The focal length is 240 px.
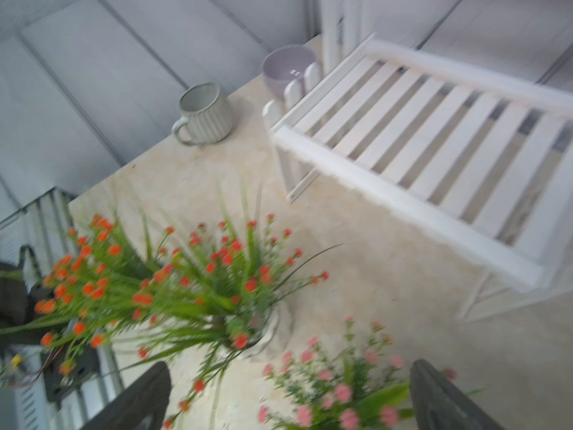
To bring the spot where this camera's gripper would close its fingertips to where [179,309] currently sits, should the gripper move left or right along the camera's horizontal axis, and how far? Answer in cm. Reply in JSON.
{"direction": "left", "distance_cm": 9.3}

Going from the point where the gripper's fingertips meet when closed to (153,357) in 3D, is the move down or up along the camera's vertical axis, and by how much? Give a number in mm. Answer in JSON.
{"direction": "down", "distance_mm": 57}

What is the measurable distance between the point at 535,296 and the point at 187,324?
0.916 feet

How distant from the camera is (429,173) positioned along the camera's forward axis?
23.5 centimetres

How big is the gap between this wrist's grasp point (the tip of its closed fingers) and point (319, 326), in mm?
236

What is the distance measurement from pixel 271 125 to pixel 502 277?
0.838ft

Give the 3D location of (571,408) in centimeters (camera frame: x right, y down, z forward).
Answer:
(29.0, 18.2, 22.6)

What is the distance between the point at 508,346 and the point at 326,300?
0.210 meters

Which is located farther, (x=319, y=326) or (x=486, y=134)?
(x=319, y=326)

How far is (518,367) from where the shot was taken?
25.0 centimetres

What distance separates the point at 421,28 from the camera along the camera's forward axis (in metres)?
0.477

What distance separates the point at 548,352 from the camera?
0.824 ft

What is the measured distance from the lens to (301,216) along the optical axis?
396 mm

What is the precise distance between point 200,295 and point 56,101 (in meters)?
0.494

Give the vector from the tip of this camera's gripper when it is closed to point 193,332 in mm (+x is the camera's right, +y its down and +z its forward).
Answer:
(-85, 42, 118)

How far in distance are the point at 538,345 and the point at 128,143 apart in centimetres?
76.9

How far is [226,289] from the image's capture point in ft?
0.714

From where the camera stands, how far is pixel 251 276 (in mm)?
218

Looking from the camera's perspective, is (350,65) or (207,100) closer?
(350,65)

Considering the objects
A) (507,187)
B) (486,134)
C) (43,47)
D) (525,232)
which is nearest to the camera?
(525,232)

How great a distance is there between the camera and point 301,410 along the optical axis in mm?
170

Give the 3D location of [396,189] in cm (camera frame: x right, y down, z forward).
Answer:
(10.3, -2.2, 22.5)

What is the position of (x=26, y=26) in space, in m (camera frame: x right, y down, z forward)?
(-0.401, -0.271, 0.397)

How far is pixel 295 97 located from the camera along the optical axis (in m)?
0.289

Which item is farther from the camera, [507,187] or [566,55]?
[566,55]

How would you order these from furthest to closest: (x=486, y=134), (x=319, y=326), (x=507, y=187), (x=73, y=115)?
(x=73, y=115) → (x=319, y=326) → (x=486, y=134) → (x=507, y=187)

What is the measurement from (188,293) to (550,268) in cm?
28.1
